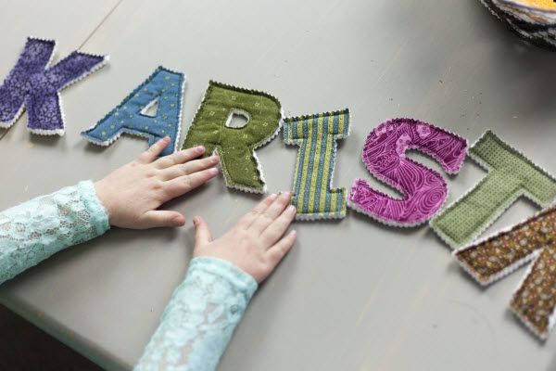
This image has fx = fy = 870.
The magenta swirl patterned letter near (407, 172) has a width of 0.096 m.
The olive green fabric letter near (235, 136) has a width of 0.100 m.
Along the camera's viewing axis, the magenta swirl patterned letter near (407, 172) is 0.844 m out.
